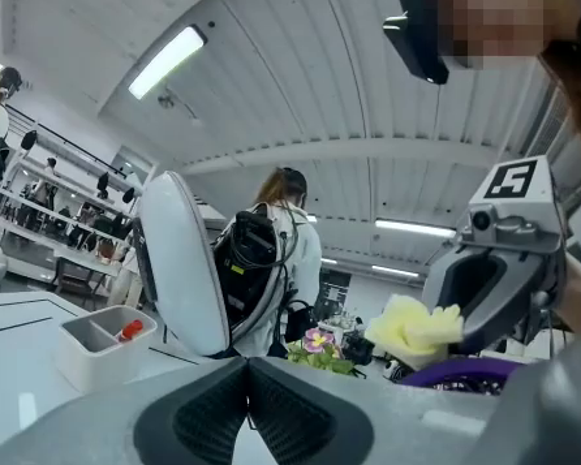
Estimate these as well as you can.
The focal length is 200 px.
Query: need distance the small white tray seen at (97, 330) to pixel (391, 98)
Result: 2.41 metres
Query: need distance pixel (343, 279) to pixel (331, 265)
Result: 0.51 metres
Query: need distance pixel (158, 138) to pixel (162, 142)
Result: 0.10 metres
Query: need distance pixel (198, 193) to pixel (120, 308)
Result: 4.47 metres
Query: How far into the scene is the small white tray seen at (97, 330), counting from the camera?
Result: The camera is 0.17 metres from the small white tray seen at (97, 330).
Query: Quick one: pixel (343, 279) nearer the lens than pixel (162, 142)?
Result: no
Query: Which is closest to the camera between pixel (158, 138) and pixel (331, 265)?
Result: It looks like pixel (158, 138) is nearer.
